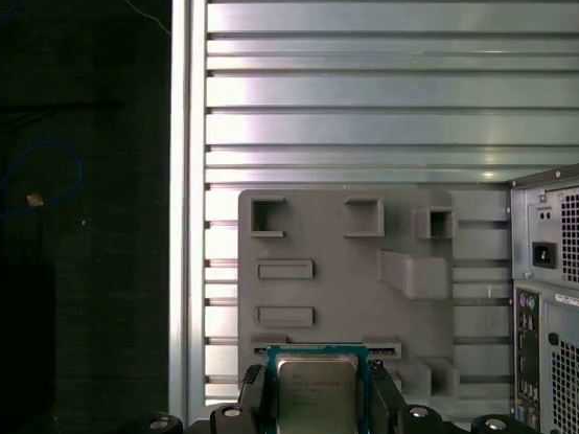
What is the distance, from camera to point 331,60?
0.43 m

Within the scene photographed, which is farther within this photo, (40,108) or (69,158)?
(69,158)

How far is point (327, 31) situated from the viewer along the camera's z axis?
0.43m

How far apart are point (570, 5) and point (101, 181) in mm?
1237

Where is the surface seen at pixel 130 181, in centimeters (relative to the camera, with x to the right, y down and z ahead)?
(-49.6, -11.1, 128.8)

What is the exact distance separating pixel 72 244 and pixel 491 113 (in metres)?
1.25

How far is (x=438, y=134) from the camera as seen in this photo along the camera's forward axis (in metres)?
0.43

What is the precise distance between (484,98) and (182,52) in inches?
12.64

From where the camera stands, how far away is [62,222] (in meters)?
1.29

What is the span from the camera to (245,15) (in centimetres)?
43.8

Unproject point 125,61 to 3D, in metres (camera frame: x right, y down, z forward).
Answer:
(-0.516, -0.492, 1.302)

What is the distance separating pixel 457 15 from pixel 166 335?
3.778 feet

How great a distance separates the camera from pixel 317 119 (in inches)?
17.05

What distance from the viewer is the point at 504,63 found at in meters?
0.43

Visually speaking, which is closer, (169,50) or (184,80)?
(184,80)

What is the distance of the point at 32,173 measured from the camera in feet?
4.24

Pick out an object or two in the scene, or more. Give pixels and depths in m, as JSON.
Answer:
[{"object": "grey tray", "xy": [376, 302], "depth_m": 0.417}, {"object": "case", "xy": [575, 278], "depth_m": 0.343}, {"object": "cpu", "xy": [316, 390], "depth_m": 0.143}]

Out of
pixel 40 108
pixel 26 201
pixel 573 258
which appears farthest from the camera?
pixel 26 201
